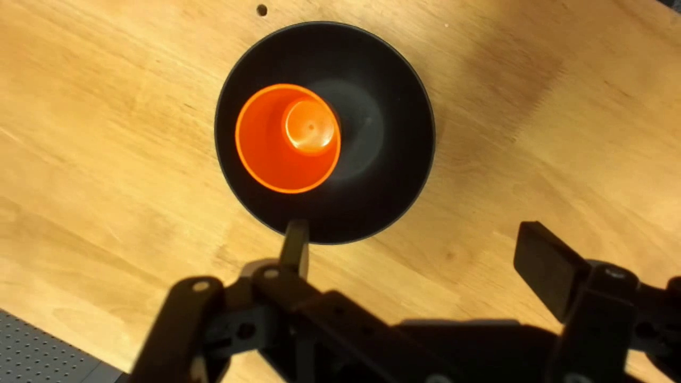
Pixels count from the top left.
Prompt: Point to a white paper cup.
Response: This photo doesn't show any white paper cup.

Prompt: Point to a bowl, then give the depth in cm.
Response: <396, 133>, 34.1 centimetres

